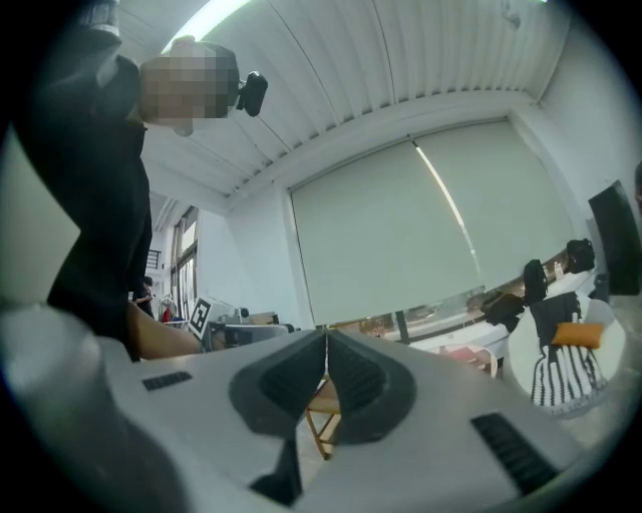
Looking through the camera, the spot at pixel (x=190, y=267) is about 3.29 m away.
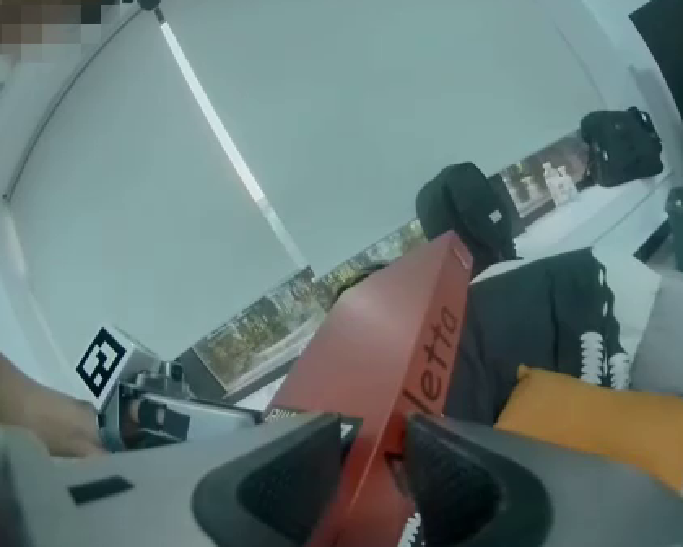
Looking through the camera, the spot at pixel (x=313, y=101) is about 0.84 m away.
